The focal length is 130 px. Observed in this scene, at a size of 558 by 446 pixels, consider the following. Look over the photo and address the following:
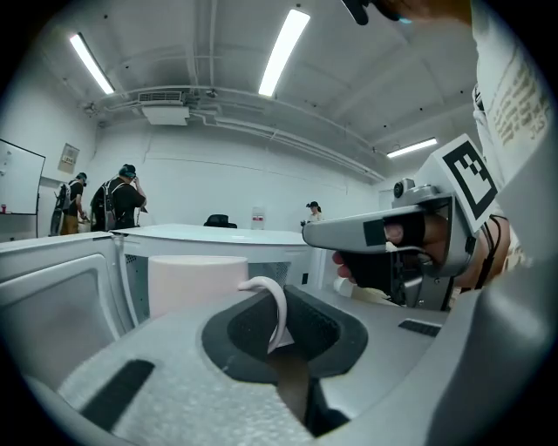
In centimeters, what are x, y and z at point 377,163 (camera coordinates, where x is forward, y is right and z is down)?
(376.8, 345.8, -203.0)

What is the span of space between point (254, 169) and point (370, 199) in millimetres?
4005

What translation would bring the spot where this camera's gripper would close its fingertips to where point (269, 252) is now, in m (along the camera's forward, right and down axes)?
(0.105, -0.024, -0.001)

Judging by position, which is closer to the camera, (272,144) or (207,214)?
(207,214)

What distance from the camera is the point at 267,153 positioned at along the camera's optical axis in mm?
2790

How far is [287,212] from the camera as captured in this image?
2926 mm

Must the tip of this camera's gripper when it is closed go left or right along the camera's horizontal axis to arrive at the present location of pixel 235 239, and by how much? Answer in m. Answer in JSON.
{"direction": "left", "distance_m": 0.077}

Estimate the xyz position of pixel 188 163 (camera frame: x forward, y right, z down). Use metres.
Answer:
(2.211, -1.812, -1.159)

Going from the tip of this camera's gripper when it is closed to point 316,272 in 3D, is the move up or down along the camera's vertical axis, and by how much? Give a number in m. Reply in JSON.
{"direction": "down", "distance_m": 0.041}

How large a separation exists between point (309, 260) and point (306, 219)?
9.586 feet

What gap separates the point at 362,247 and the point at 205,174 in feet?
9.43

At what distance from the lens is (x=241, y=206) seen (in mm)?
2580

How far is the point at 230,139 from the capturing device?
2.50 m

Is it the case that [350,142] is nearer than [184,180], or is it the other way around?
[184,180]

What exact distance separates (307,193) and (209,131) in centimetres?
265.2

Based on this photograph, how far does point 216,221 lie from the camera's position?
1717 millimetres

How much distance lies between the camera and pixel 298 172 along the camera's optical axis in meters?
3.06

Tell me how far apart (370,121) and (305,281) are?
4326mm

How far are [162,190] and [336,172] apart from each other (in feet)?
13.90

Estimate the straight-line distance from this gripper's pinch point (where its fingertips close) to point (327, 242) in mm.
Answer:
50

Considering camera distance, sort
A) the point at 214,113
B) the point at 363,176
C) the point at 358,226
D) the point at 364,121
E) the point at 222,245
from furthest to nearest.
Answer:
the point at 363,176
the point at 364,121
the point at 214,113
the point at 222,245
the point at 358,226

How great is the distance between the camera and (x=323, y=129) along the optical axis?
2774 mm

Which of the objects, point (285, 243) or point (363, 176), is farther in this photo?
point (363, 176)

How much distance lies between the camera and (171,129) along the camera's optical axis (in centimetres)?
202.3

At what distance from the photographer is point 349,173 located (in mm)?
3705

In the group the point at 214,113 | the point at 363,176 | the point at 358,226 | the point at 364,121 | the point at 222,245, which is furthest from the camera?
the point at 363,176

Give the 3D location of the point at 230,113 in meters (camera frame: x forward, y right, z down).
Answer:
(2.150, -0.990, -2.191)
